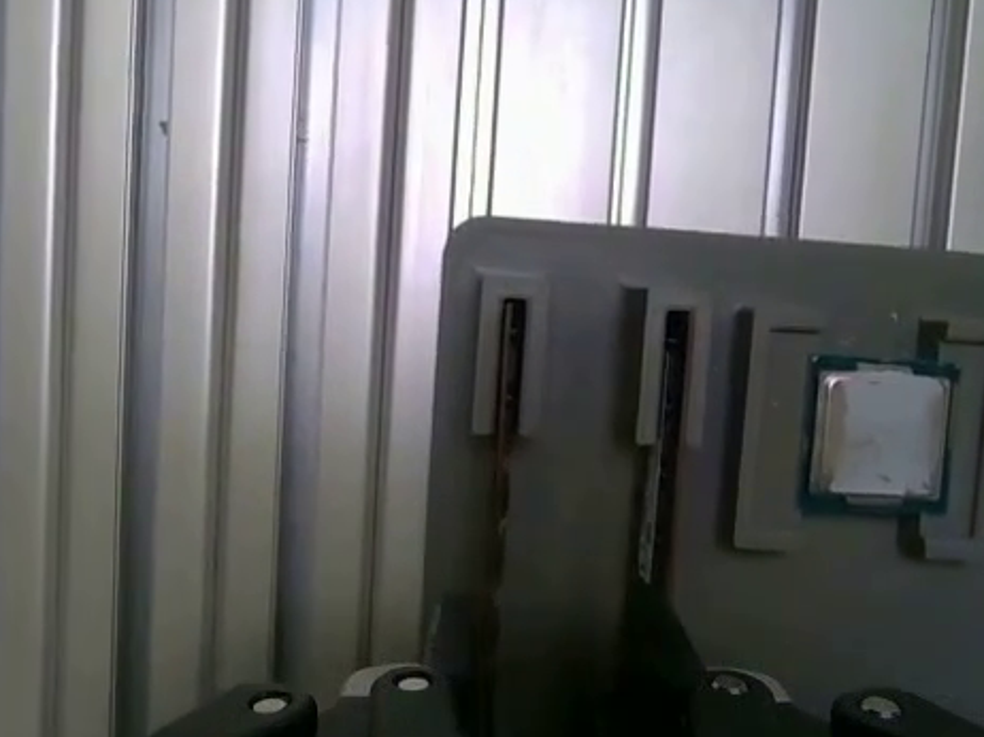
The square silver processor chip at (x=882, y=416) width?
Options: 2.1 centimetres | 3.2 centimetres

3.2 centimetres

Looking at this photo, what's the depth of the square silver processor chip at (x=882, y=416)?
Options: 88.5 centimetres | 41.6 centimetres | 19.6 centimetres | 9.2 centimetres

19.6 centimetres

